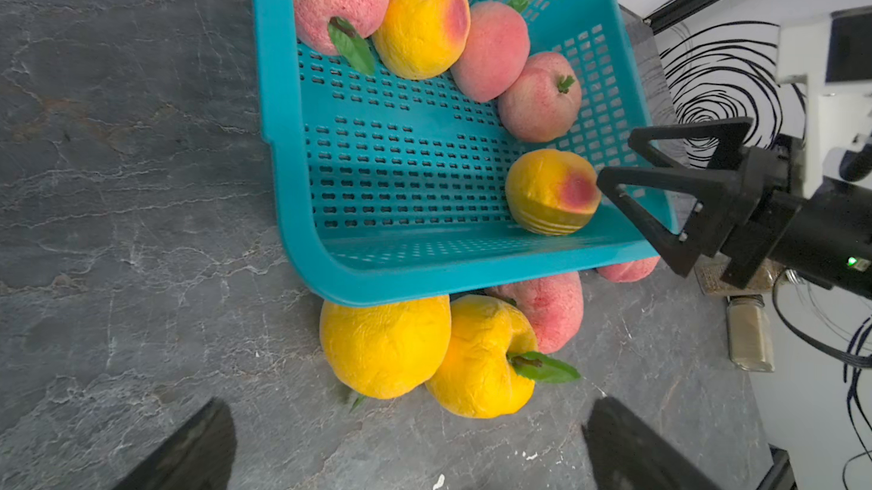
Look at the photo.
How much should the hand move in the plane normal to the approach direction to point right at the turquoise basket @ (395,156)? 1 centimeter to the left, then 3 centimeters down
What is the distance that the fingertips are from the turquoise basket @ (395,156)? about 23 centimeters
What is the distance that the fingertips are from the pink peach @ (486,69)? about 29 centimeters
